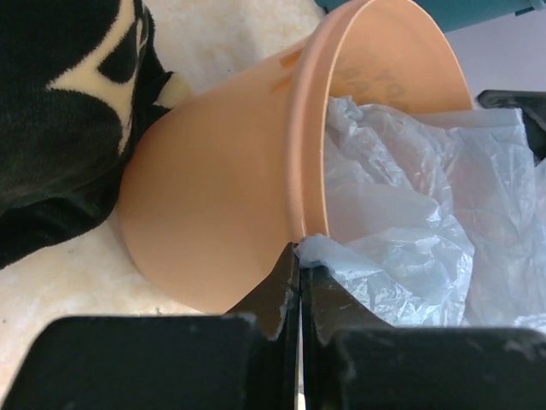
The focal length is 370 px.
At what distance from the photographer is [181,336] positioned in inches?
1.31

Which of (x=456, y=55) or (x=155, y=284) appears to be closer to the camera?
(x=155, y=284)

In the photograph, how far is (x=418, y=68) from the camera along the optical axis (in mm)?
283

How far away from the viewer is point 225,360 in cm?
3.2

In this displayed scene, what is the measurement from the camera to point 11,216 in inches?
10.70

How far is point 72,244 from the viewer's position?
1.033 feet

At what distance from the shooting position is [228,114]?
0.712 ft

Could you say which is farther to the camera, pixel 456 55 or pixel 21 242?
pixel 456 55

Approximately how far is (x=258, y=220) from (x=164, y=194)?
4.09 inches

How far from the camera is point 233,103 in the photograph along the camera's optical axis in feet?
0.715

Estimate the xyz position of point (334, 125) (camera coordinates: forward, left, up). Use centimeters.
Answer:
(24.2, -4.1, 5.3)

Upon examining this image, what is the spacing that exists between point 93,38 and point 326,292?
170 millimetres

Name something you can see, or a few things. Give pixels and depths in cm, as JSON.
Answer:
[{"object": "bin", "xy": [215, 205], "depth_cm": 21.5}]

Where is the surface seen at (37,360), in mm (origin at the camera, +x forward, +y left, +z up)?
(33, 20, -13)

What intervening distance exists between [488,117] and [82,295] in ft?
1.173

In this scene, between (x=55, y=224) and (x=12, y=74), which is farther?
(x=55, y=224)

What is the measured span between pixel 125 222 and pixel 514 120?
32.1 cm

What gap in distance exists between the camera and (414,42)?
0.857 feet
